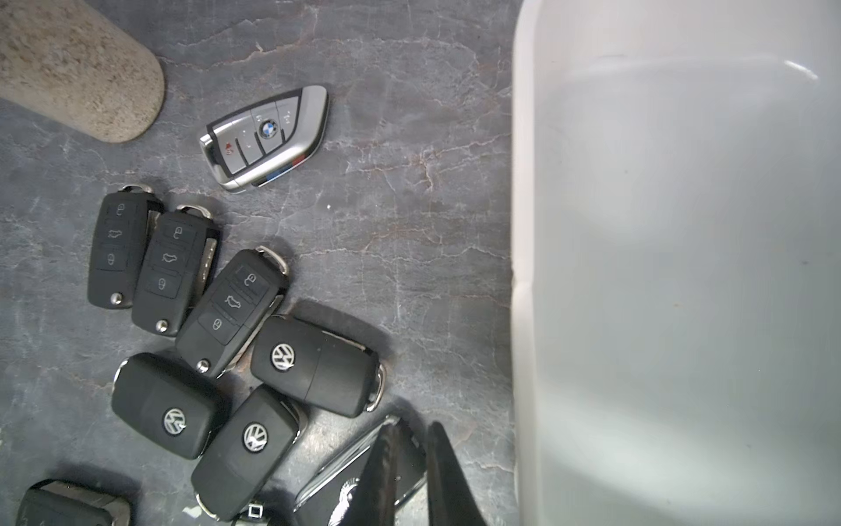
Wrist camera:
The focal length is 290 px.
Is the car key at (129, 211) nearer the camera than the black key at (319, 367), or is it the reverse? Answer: the black key
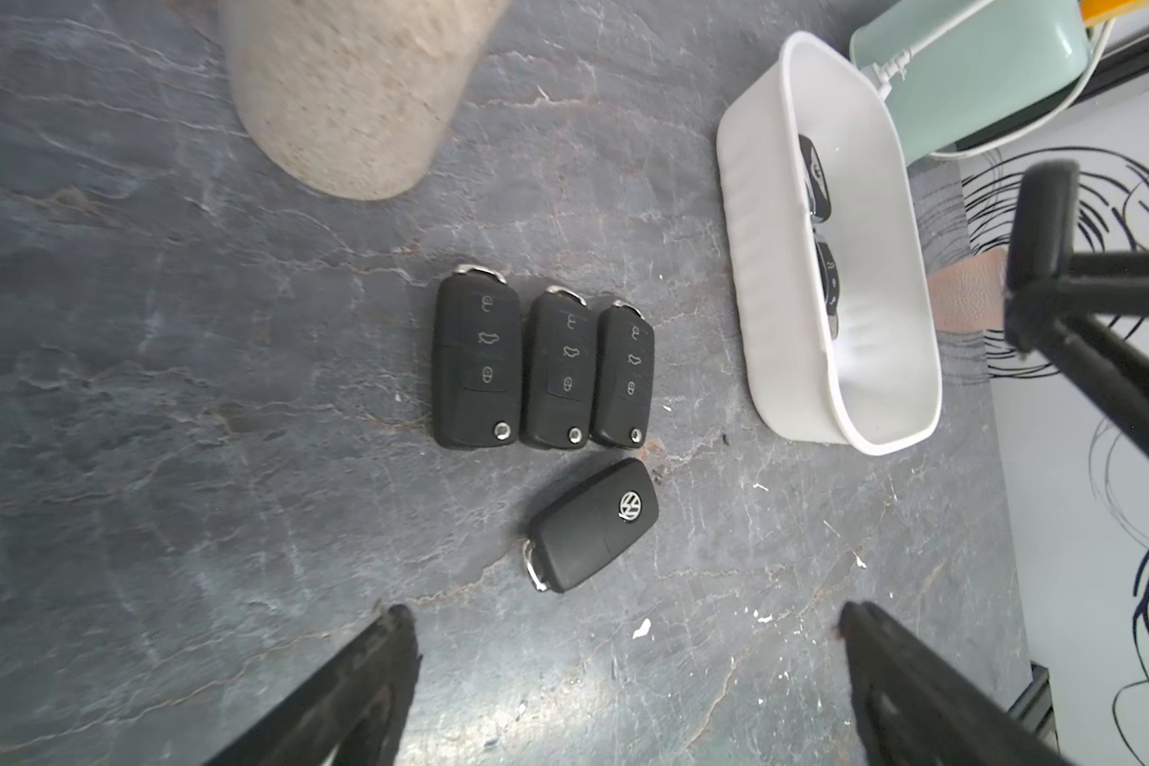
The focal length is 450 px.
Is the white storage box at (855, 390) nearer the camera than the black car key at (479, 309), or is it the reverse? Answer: the black car key
